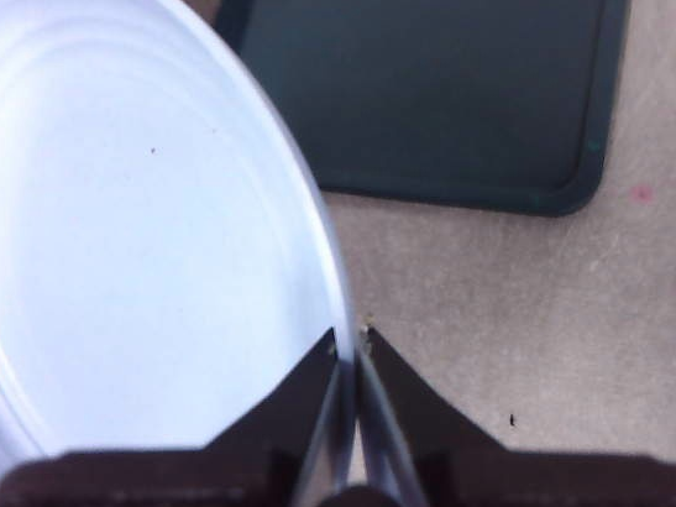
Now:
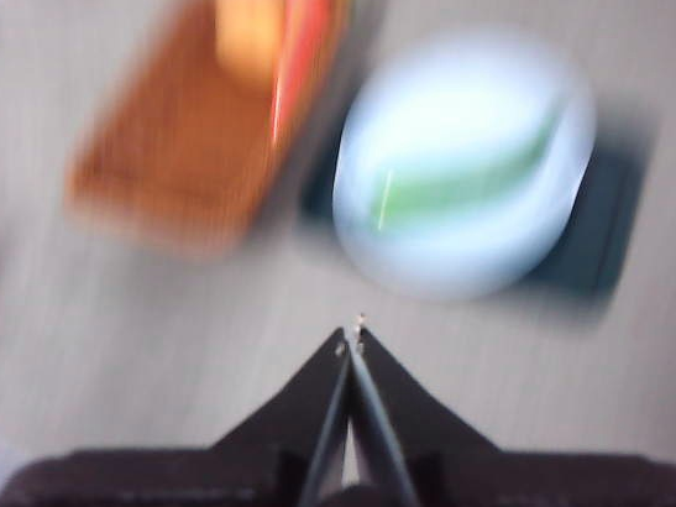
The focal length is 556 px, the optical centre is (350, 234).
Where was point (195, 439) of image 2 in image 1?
hidden
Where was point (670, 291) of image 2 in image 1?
[672, 177]
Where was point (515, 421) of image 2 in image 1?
[486, 382]
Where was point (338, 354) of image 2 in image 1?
on the gripper
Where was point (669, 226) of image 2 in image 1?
[664, 86]
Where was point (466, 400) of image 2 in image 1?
[422, 363]
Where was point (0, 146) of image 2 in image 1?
out of view
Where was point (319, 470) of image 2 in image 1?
on the gripper
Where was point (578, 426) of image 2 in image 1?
[566, 378]
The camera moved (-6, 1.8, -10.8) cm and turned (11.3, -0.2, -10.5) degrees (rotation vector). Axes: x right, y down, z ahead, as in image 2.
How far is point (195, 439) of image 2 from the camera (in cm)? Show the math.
Match in image 1: hidden, so can't triangulate
Estimated depth ≈ 42.3 cm
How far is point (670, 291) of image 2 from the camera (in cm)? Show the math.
Match in image 1: (672, 177)
Lens distortion: small
Corrected for the turn = (672, 177) rotated by (-11.3, 0.2, 10.5) degrees = (673, 347)
Shift in y = 347 - 291 = 56 px
Pixels from centre = 347 - 234 = 113 px
Depth = (focal length * move down - pixels from centre * move ahead) / shift = (556 * 1.8 - 113 * (-10.8)) / 56 = (1000.8 - (-1220.4)) / 56 = 2221.2 / 56 = 39.7 cm
